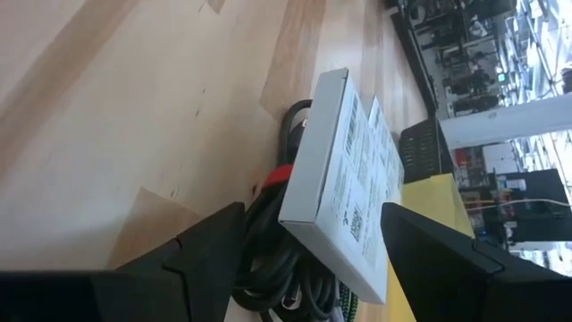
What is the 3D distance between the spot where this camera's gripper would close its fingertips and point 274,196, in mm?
21

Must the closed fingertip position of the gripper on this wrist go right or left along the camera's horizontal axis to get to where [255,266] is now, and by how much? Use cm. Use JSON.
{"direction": "left", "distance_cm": 2.3}

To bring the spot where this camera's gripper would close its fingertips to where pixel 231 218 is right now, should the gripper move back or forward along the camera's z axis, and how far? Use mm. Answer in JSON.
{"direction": "back", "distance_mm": 21}

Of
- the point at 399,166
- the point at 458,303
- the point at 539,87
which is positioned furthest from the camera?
the point at 539,87

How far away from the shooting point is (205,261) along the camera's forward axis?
0.068 metres

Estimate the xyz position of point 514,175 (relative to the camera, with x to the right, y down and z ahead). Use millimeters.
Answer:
(2041, 122, 2587)

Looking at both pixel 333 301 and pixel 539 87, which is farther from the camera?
pixel 539 87

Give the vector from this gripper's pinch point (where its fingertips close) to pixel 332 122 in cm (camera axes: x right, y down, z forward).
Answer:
(0.7, -3.4, 0.2)

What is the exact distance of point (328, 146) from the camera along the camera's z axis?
0.105 m

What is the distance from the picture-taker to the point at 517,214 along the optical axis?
242.7 cm

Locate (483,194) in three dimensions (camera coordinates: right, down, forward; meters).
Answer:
(1.811, 0.298, 2.654)

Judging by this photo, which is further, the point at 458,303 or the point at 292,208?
the point at 292,208

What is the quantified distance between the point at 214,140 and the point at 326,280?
0.080m

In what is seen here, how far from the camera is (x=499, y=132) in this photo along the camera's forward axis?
394.8 cm

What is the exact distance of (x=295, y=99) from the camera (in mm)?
191

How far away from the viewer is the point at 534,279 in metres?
0.050

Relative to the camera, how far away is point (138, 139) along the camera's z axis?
9.9 centimetres

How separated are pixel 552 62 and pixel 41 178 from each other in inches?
202.90

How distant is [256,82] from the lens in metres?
0.159

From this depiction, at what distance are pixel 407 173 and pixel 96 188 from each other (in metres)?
0.366

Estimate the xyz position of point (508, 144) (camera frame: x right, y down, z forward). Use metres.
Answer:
(2.978, -0.238, 3.866)

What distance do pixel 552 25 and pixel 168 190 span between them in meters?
5.225

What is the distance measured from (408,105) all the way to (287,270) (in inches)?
18.96

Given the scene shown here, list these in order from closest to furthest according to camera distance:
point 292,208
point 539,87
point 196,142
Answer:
point 292,208
point 196,142
point 539,87

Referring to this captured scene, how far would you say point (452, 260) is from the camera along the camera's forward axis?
0.222 feet

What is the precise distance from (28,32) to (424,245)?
12.2 cm

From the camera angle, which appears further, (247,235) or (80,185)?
(247,235)
